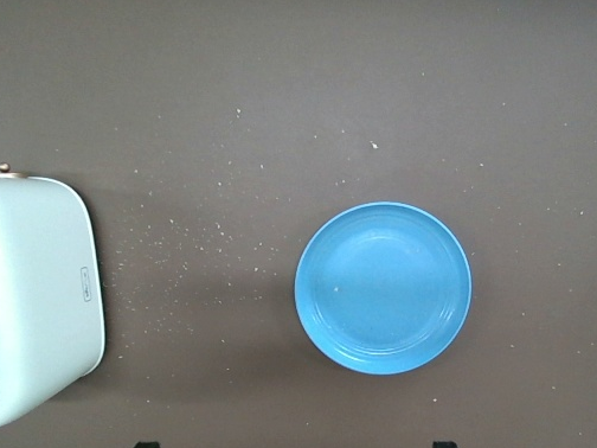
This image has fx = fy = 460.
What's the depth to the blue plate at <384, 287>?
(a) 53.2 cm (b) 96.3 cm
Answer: (a)
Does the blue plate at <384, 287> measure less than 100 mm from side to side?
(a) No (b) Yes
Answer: (a)
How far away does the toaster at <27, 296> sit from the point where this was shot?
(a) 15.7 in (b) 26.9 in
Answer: (a)
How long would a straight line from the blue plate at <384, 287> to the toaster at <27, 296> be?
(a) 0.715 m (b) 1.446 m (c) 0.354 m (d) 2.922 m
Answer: (c)
